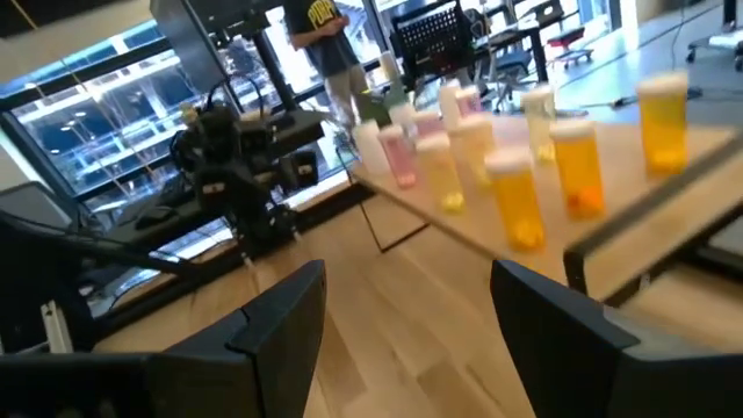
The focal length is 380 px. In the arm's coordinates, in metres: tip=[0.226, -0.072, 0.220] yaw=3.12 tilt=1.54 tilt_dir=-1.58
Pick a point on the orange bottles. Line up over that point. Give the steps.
Orange bottles: at (518, 199)
Where the gripper would land: below the picture
Error right in the picture ≈ 0.060 m
Error up in the picture ≈ 0.109 m
Picture right, in the arm's axes = (cos(yaw), sin(yaw)) = (cos(3.12), sin(3.12)) = (-1.000, 0.022)
Picture up, in the arm's axes = (-sin(yaw), cos(yaw)) = (-0.022, -1.000)
Move = error right * picture right + error up * picture up = 0.060 * (-1.000, 0.022) + 0.109 * (-0.022, -1.000) = (-0.062, -0.108) m
Target = tip + move = (0.226, -0.072) + (-0.062, -0.108) = (0.164, -0.180) m
Length of the move = sqrt((-0.062)^2 + (-0.108)^2) = 0.125 m
Lined up before the move (within 0.02 m)? 0.125 >= 0.02, so no
